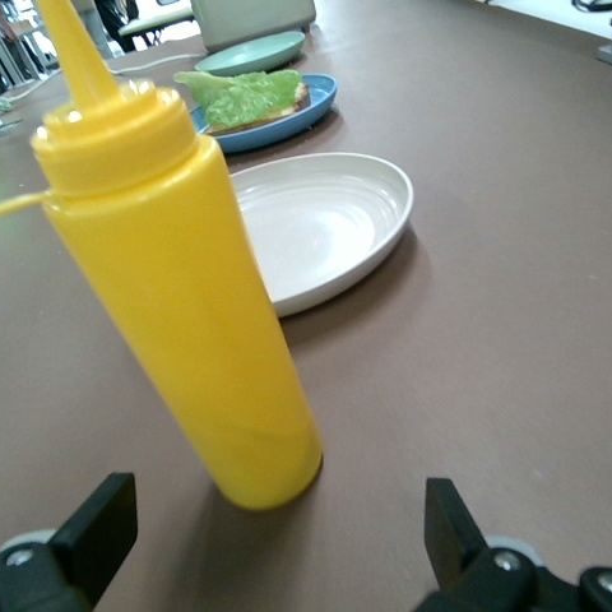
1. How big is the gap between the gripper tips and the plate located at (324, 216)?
Around 23.3cm.
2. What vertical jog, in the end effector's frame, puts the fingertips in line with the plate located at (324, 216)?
10.3cm up.
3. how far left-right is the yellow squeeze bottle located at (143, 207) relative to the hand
3.0cm left.
